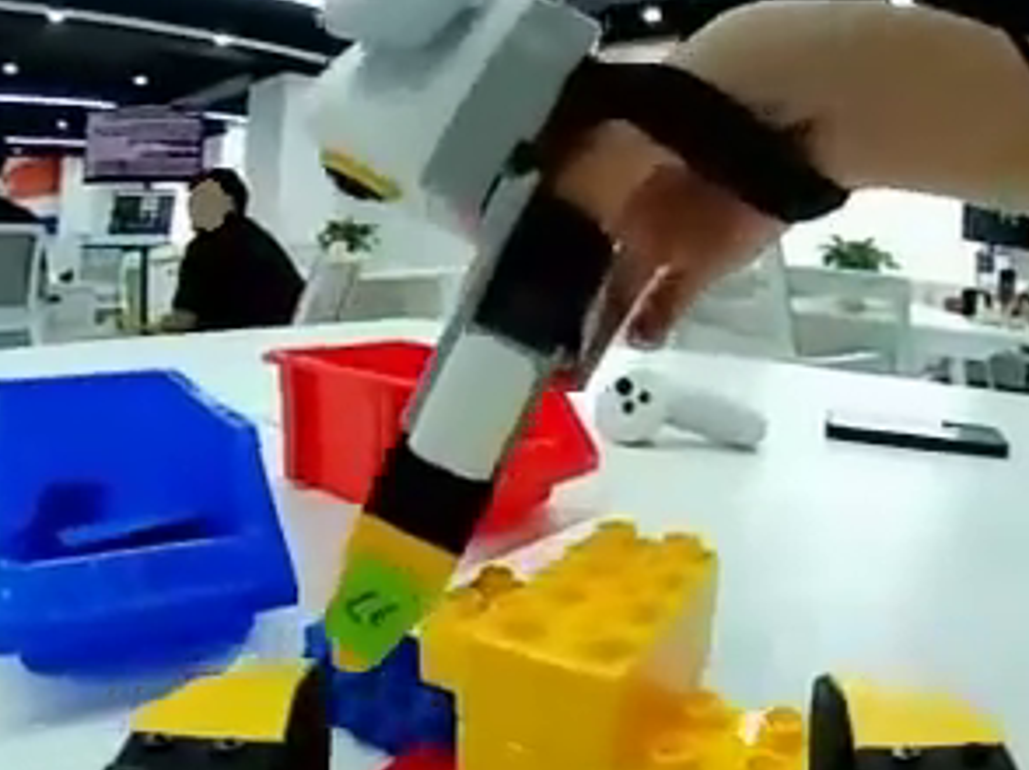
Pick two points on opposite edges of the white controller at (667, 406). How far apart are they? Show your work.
Actual span ≈ 12.2 cm
Edge pixels: (596, 404), (754, 409)
Span in the image = √((754 - 596)² + (409 - 404)²) = 158 px
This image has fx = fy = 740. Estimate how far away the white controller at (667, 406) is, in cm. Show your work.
Depth = focal length · actual span / span in the image = 740 · 12.2 / 158 = 57.1 cm
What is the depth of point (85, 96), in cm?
524.0
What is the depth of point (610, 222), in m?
0.185
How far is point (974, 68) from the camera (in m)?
0.175
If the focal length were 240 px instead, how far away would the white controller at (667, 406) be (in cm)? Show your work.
Depth = focal length · actual span / span in the image = 240 · 12.2 / 158 = 18.5 cm
